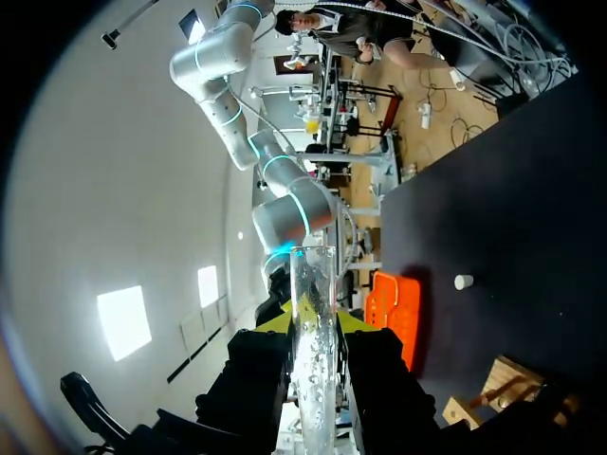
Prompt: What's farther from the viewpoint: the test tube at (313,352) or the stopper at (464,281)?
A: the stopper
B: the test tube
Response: A: the stopper

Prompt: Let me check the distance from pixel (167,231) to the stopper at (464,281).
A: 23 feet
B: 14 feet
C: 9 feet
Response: C: 9 feet

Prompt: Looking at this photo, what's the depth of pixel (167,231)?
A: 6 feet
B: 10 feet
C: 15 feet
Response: A: 6 feet

